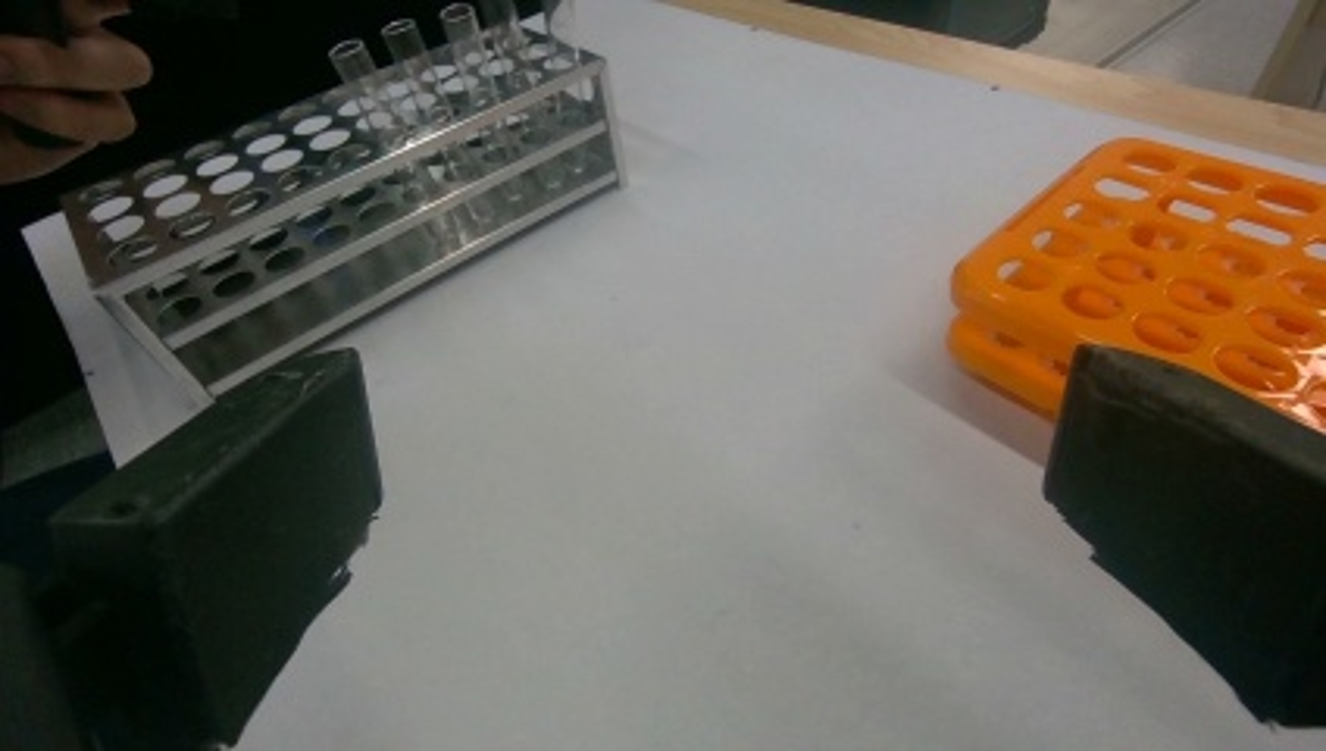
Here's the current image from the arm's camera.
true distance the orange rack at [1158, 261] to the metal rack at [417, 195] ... 12.1 in
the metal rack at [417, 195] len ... 9.4 in
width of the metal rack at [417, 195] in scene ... 4.4 in
